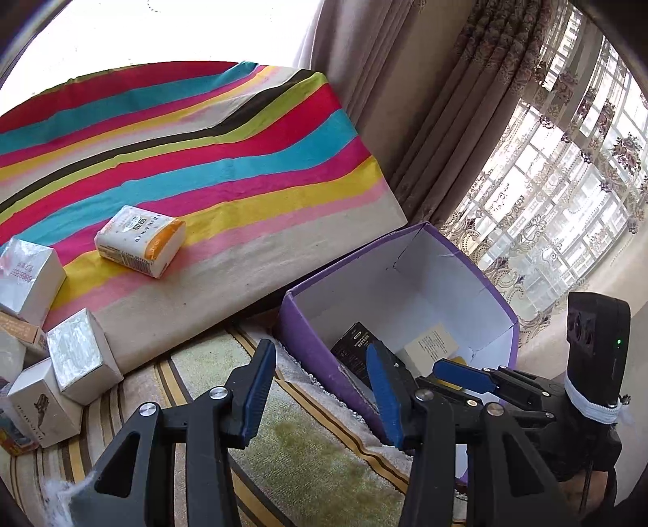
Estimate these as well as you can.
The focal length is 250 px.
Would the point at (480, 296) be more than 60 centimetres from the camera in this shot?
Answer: No.
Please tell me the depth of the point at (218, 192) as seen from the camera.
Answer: Around 26.4 centimetres.
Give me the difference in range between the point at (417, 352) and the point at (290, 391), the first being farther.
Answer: Around 14.2 centimetres.
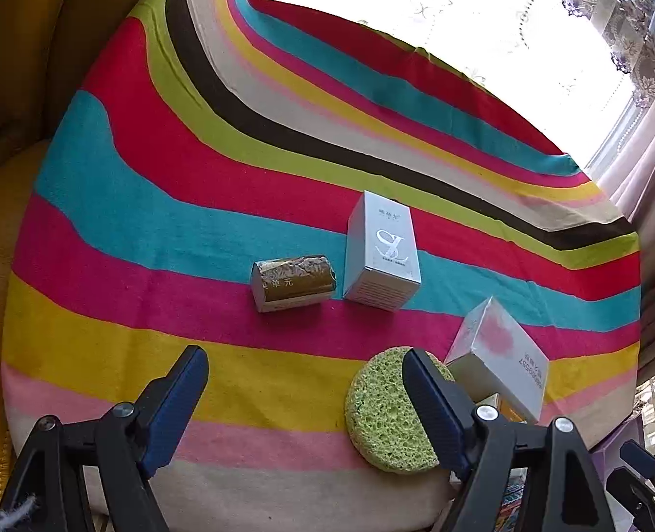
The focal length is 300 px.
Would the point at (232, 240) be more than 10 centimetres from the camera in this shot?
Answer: Yes.
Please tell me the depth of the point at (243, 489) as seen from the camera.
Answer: Around 11.0 centimetres.
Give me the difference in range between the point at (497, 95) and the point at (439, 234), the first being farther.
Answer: Around 19.4 centimetres.
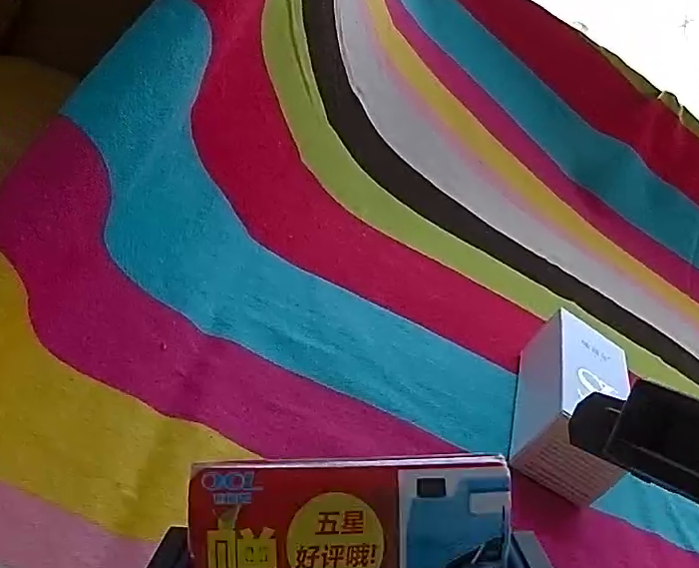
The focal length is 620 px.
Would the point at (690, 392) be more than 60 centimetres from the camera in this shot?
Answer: No.
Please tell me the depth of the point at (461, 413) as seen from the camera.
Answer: Around 24.3 centimetres.
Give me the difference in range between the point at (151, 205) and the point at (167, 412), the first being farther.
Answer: Around 3.5 centimetres.
